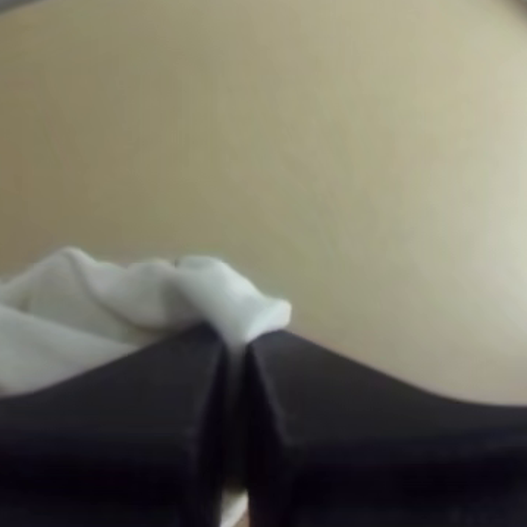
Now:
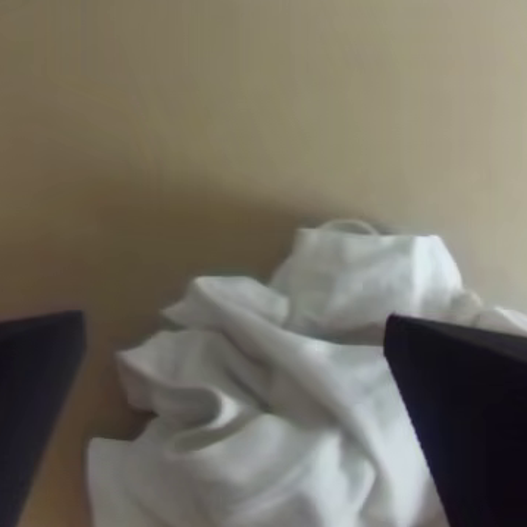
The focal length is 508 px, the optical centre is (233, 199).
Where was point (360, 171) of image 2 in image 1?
[211, 145]
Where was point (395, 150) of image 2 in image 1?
[241, 122]
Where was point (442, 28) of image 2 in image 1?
[273, 14]
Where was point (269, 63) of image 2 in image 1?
[121, 77]
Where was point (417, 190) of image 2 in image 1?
[267, 150]
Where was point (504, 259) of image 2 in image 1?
[365, 191]
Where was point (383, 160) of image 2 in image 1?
[231, 133]
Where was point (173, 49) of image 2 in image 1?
[41, 83]
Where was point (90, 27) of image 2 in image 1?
out of view
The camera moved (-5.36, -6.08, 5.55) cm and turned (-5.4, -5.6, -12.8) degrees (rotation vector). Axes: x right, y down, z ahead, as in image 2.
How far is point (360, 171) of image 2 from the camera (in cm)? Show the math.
In image 1: (211, 145)
Lens distortion: small
With the camera's turn undone = (211, 145) rotated by (5.4, 5.6, 12.8) degrees = (278, 98)
Parallax in x = 278 - 360 = -82 px
Pixels from centre = 278 - 233 = 45 px
Depth = (focal length × move right - pixels from centre × move ahead) / parallax = (508 × (-5.36) - 45 × 5.55) / (-82) = (-2722.88 - 249.75) / (-82) = -2972.63 / (-82) = 36.3 cm
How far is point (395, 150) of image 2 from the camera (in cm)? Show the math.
In image 1: (241, 122)
Lens distortion: too large to triangulate
Depth by eye ≈ 36.3 cm
